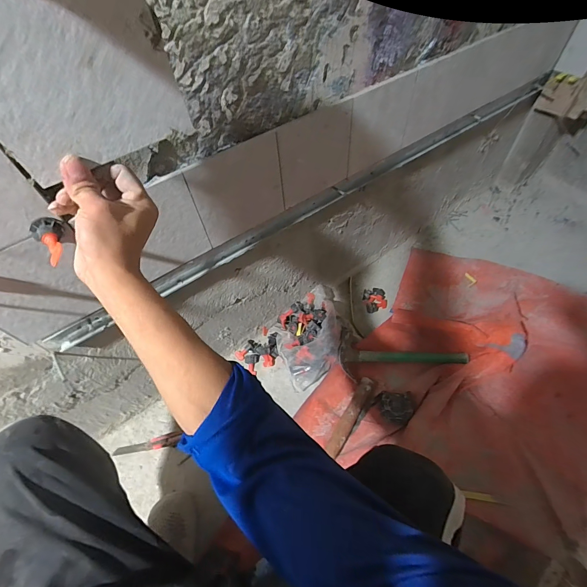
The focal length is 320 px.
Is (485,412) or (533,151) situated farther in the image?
(533,151)

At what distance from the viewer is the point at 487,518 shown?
650mm

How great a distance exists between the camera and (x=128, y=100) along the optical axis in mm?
275

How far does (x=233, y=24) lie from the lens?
367mm

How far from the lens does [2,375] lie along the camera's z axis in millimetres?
491

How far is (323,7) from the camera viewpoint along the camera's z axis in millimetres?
413

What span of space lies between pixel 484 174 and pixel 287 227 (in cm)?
75.5

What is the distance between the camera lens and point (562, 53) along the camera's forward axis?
2.489 ft

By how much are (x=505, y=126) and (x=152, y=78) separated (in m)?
0.972

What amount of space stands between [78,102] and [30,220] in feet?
0.547

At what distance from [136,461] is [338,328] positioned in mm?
569

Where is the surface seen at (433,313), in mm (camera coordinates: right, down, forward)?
(370, 52, 842)

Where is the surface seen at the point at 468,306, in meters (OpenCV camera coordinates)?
(0.458, 0.035, 0.832)

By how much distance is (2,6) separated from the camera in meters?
0.206

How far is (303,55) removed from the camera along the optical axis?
1.437 feet

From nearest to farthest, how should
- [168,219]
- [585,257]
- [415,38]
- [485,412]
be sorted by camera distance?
[168,219], [415,38], [485,412], [585,257]

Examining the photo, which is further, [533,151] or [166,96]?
[533,151]

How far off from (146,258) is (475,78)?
724mm

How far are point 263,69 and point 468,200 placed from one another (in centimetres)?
89.1

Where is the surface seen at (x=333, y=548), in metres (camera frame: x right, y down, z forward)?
(0.030, 0.188, 0.234)

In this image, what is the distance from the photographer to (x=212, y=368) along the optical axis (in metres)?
0.316

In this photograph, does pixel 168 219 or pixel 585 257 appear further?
pixel 585 257

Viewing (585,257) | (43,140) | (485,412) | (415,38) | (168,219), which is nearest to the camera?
(43,140)
